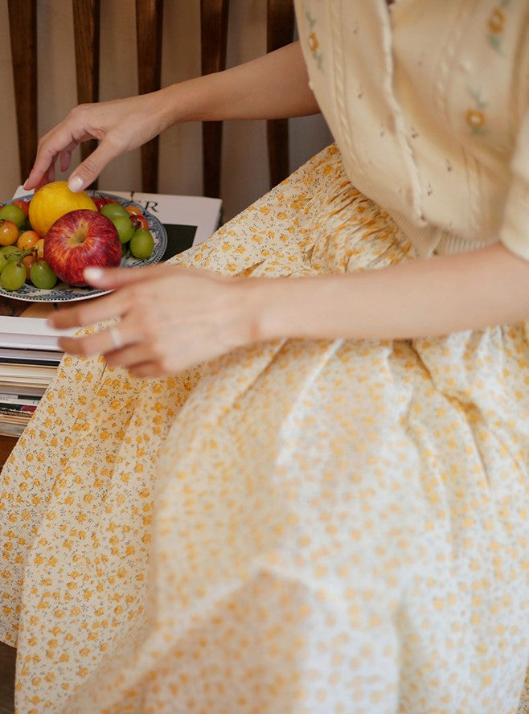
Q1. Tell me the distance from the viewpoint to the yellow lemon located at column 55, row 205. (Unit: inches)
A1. 47.2

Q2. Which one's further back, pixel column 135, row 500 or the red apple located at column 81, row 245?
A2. red apple located at column 81, row 245

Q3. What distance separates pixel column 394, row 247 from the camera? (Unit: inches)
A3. 39.5

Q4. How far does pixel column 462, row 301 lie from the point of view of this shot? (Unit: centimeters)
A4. 87.5

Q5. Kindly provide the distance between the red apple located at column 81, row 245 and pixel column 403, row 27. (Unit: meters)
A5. 0.404

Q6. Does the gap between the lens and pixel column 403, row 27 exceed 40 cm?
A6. yes

